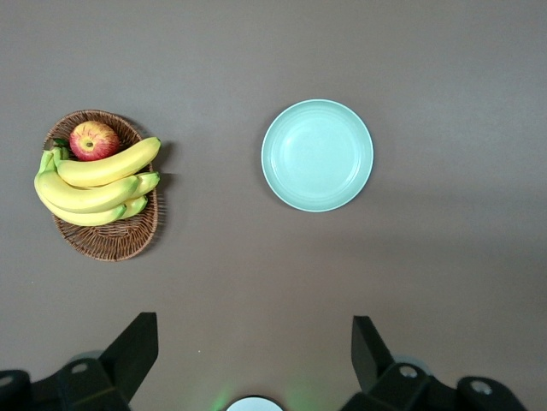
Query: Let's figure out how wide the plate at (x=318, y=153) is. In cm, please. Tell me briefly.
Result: 19.8 cm wide.
